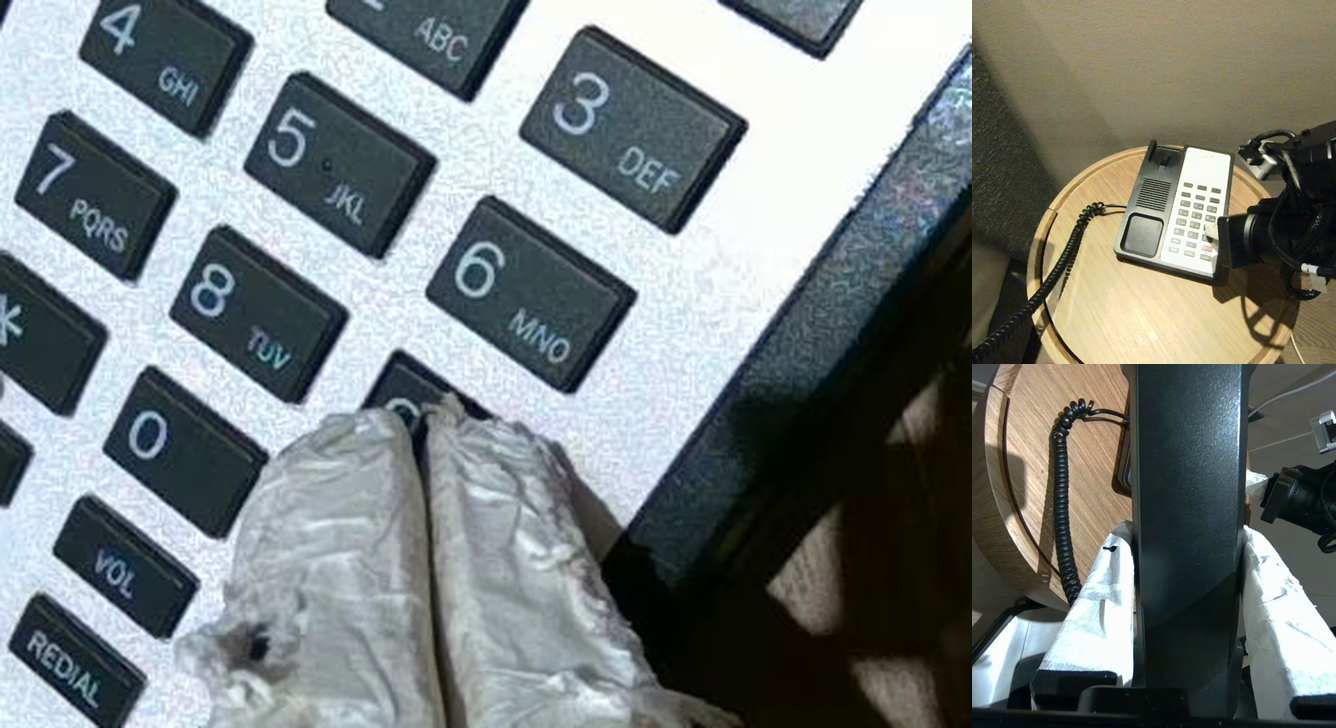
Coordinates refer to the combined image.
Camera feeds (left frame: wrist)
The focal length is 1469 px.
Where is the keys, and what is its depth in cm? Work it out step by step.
Location: (325, 156)
Edge pixels: (267, 117), (406, 210)
Span in the image = √((406 − 267)² + (210 − 117)²) = 167 px
True span ≈ 1.4 cm
Distance from the camera = focal length × true span / span in the image = 1469 × 1.4 / 167 = 12.3 cm
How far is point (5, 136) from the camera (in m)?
0.13
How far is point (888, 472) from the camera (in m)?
0.14
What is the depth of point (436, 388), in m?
0.12
